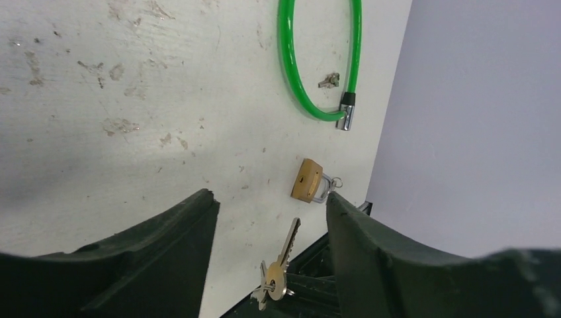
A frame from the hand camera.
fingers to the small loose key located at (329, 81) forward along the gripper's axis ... 249mm
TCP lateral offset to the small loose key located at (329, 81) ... Right: 71mm
